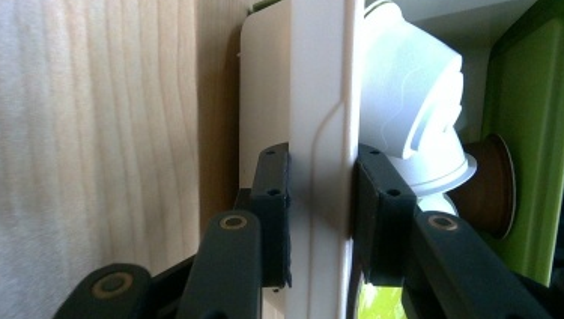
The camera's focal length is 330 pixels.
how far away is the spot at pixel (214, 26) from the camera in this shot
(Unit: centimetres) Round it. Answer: roughly 13 centimetres
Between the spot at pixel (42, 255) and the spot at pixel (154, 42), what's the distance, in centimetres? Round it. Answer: roughly 7 centimetres
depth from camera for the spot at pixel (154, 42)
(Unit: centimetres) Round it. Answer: roughly 10 centimetres
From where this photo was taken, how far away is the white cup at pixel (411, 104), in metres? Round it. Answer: roughly 0.10 metres
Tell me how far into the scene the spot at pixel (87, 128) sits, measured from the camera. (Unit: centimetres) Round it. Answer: roughly 8 centimetres
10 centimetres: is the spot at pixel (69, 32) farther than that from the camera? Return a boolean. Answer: false
